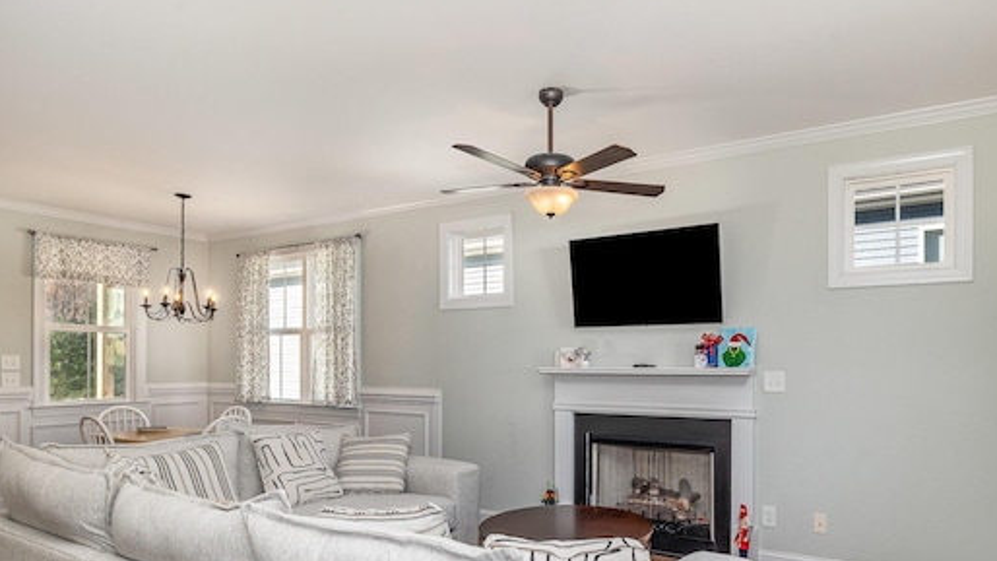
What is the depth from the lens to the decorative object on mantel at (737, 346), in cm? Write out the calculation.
Opposite edges: (737, 328), (737, 369)
Physical size across the view ≈ 25.1 cm
Size in the image = 369 - 328 = 41 px
Focal length ≈ 640 px
Depth = focal length * physical size / size in the image = 640 * 25.1 / 41 = 391.8 cm
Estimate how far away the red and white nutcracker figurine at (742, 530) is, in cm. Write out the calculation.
Opposite edges: (745, 503), (740, 557)
Physical size across the view ≈ 30.7 cm
Size in the image = sqrt((745 - 740)^2 + (557 - 503)^2) = 54 px
Depth = focal length * physical size / size in the image = 640 * 30.7 / 54 = 363.9 cm
